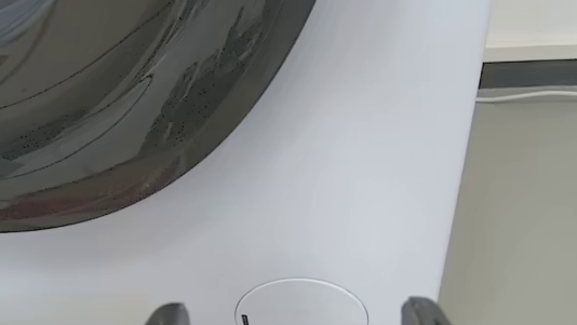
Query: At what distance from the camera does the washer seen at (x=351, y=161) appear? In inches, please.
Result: 12.2 inches
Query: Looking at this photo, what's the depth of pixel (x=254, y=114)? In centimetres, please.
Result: 29.1 centimetres
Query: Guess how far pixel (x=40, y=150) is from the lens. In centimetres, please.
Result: 27.8 centimetres
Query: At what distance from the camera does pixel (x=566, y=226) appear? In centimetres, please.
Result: 56.8 centimetres
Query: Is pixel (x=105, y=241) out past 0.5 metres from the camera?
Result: no
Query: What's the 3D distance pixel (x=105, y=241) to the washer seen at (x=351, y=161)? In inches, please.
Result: 7.2 inches
